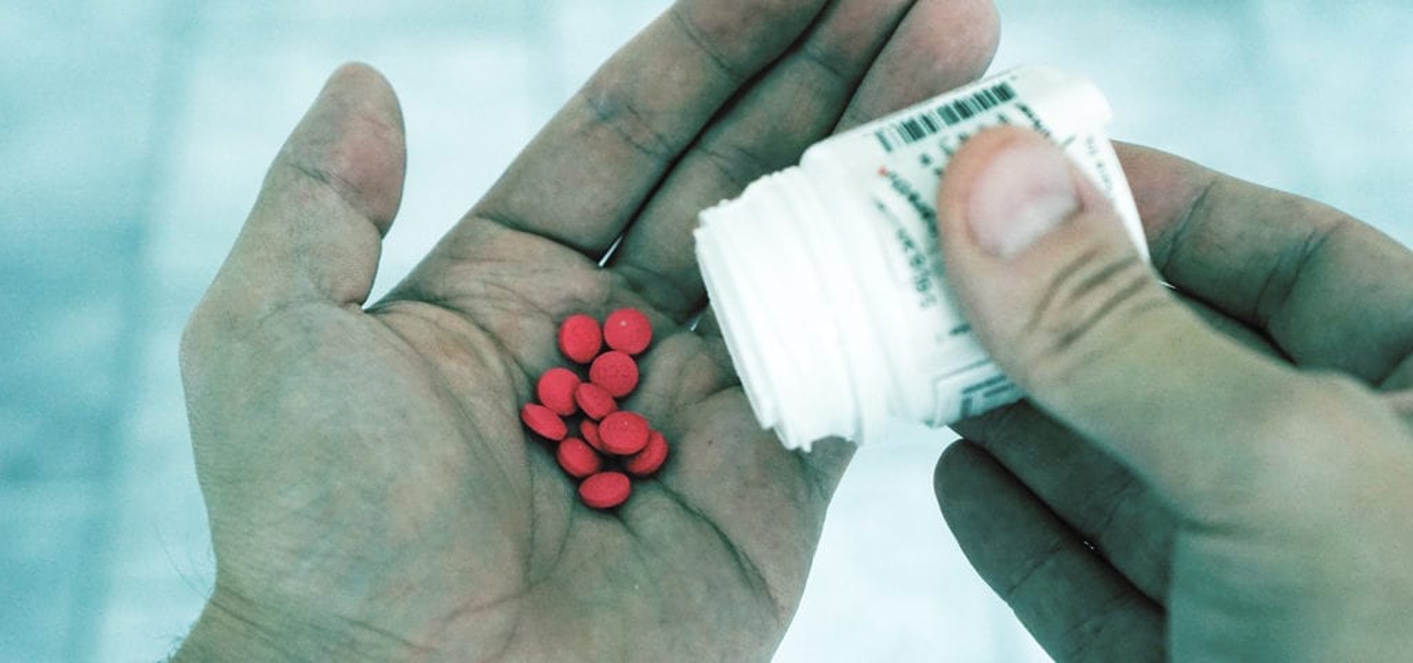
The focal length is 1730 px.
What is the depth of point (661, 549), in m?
0.281
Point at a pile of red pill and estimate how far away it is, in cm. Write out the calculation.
Pixel: (598, 405)
Endpoints: (592, 316), (602, 507)
Apparent size = √((602 - 592)² + (507 - 316)²) = 191 px
True size ≈ 3.2 cm
Distance from the camera = focal length × true size / apparent size = 1730 × 3.2 / 191 = 29.0 cm
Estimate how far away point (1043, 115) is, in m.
0.229
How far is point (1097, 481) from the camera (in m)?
0.279
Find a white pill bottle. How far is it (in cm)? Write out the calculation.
Pixel: (878, 261)
Endpoints: (747, 394), (1064, 75)
Apparent size = √((1064 - 747)² + (394 - 75)²) = 450 px
True size ≈ 5.7 cm
Distance from the camera = focal length × true size / apparent size = 1730 × 5.7 / 450 = 21.9 cm
